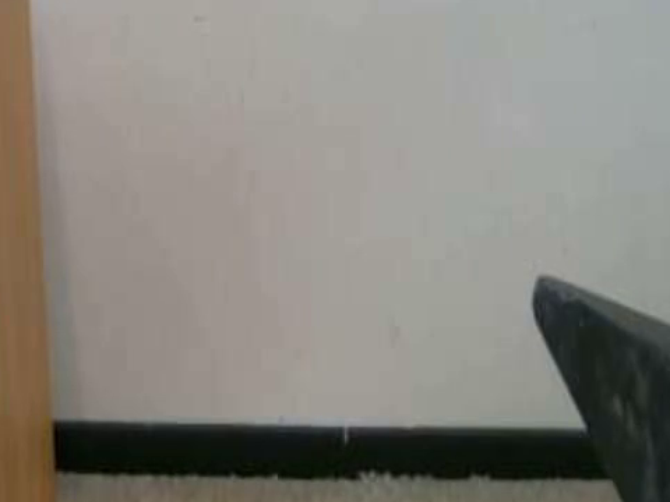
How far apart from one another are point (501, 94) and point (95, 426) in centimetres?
52.9

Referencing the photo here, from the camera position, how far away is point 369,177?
2.461 feet

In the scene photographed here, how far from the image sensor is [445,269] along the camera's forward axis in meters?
0.800

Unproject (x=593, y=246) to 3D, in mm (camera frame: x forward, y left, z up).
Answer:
(823, -281, 4)

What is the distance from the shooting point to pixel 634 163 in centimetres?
80.2

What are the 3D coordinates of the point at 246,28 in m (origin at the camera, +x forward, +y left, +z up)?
(0.679, 0.090, 0.167)

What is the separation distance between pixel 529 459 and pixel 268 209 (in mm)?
412

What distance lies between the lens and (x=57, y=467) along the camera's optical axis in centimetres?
77.3

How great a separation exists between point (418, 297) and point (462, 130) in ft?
0.490

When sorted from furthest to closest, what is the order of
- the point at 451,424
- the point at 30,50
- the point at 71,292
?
the point at 451,424
the point at 71,292
the point at 30,50

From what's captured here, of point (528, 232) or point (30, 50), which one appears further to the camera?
point (528, 232)

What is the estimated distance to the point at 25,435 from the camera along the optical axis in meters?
0.601

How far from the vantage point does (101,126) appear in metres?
0.677

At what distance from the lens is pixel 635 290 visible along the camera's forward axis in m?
0.847

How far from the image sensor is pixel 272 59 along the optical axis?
2.275ft

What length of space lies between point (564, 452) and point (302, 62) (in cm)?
49.6

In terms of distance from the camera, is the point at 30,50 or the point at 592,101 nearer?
the point at 30,50

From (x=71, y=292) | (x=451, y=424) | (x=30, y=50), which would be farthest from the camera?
(x=451, y=424)

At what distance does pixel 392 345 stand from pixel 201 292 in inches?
8.95

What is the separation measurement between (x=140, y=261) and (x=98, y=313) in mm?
68

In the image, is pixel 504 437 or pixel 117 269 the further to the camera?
pixel 504 437

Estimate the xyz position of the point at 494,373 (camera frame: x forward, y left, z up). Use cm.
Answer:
(85.2, -18.2, -10.8)

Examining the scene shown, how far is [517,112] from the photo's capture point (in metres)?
0.760
